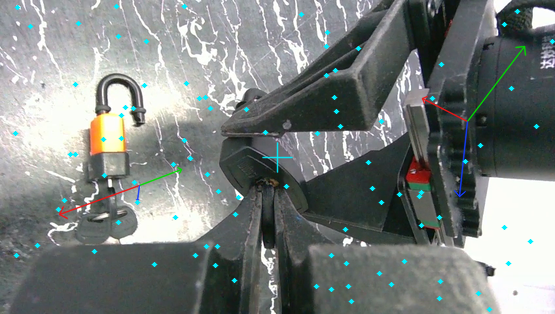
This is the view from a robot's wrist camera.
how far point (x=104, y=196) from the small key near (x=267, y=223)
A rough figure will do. 16 centimetres
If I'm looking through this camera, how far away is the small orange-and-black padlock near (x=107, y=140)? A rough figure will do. 18 centimetres
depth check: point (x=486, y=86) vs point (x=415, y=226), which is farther Point (x=415, y=226)
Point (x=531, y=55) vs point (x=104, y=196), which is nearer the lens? Point (x=531, y=55)
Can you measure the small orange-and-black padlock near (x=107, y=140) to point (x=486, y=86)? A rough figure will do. 20 centimetres
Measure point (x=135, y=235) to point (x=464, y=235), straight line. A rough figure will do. 22 centimetres
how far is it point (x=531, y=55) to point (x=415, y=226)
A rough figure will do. 7 centimetres
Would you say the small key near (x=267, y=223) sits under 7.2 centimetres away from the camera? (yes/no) No
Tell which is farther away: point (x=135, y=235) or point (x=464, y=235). Point (x=135, y=235)
